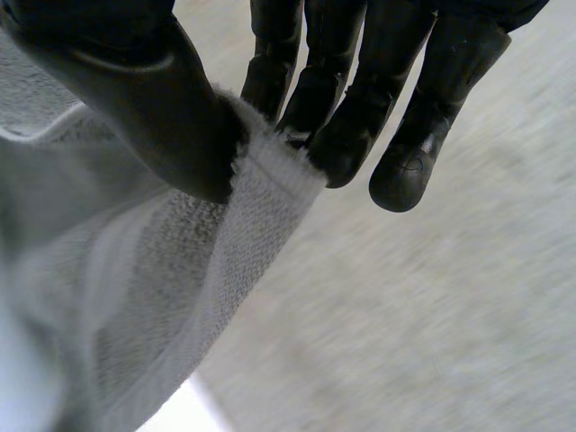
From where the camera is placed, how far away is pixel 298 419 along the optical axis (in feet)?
1.68

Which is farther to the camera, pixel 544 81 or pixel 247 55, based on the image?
pixel 247 55

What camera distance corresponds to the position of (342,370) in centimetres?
50.6

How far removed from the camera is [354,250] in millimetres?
524

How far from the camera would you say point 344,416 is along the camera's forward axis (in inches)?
19.57

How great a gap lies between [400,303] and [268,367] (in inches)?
8.55

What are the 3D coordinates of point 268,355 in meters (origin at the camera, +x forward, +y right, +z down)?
(0.533, -0.024, 0.215)

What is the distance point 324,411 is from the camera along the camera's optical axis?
504 mm

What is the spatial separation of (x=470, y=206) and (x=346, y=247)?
0.599ft

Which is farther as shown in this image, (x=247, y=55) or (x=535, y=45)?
(x=247, y=55)

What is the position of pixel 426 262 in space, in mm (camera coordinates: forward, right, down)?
(499, 199, 70)

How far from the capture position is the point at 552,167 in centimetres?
47.9

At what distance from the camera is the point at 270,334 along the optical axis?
1.759 ft

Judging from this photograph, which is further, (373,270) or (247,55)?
(247,55)

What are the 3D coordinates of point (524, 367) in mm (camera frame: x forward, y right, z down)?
(456, 311, 201)

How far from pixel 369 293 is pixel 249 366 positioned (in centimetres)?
21.2

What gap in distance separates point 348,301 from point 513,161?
11.93 inches

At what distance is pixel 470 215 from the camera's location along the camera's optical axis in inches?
19.45

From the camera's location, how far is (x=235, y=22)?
620 mm

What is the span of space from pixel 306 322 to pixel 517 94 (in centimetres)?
44.8

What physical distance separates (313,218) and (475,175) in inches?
9.38
